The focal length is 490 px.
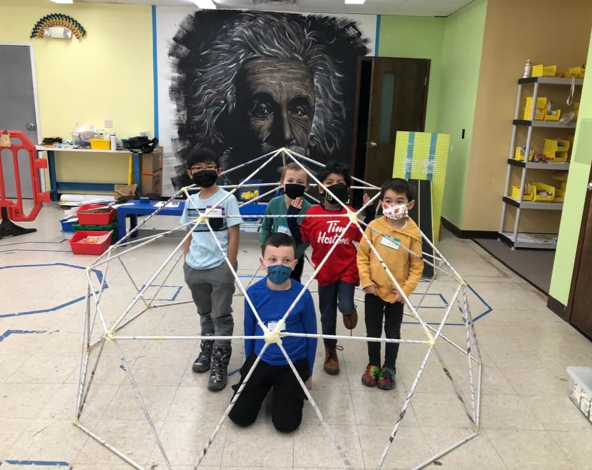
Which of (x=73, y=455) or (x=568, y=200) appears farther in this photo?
(x=568, y=200)

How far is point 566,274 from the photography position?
3.73m

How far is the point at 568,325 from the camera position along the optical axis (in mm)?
3578

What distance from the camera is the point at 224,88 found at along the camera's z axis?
7082 mm

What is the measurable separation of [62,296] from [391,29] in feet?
18.3

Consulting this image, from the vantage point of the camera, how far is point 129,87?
7160mm

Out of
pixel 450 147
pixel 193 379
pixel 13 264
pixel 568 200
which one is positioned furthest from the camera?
pixel 450 147

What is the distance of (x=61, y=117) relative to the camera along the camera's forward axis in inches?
286

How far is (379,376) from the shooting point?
2752 millimetres

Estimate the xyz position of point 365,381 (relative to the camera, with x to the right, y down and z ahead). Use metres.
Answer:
(0.38, 0.81, 2.72)

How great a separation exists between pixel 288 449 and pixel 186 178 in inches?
227

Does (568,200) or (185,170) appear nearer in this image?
(568,200)

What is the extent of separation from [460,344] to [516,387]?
559 mm

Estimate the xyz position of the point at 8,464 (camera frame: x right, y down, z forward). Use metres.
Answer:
(-1.20, 0.95, 2.06)

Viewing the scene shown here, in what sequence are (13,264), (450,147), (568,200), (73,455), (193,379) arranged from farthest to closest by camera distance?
(450,147) → (13,264) → (568,200) → (193,379) → (73,455)

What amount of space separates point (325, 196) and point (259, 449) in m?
1.32

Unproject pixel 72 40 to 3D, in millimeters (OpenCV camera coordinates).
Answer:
(-3179, -2761, 7031)

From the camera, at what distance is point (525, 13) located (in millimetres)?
5449

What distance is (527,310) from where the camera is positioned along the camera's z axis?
12.6 feet

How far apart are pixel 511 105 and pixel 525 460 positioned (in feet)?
14.8

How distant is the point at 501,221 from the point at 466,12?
2.65 m

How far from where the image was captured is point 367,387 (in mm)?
2719

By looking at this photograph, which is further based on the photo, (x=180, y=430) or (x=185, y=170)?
(x=185, y=170)
